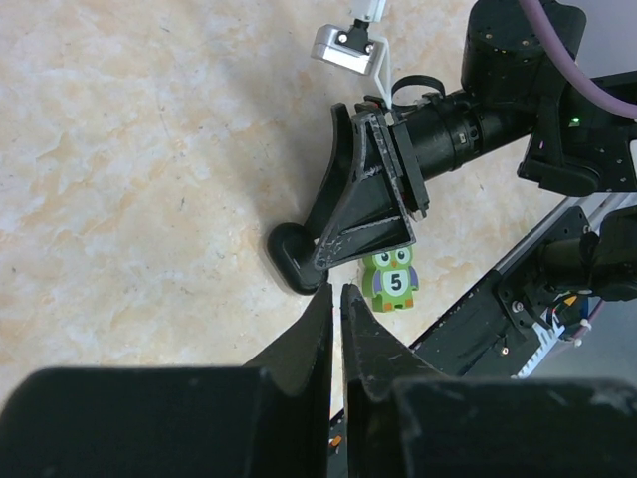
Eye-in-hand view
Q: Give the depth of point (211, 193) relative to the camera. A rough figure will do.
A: About 36 cm.
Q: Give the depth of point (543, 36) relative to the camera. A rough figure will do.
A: About 23 cm.
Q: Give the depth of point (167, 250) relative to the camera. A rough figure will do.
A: About 34 cm.
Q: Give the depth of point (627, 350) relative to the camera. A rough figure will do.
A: About 58 cm.
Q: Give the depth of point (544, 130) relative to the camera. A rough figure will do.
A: About 29 cm.
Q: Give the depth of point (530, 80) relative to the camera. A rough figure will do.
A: About 27 cm.
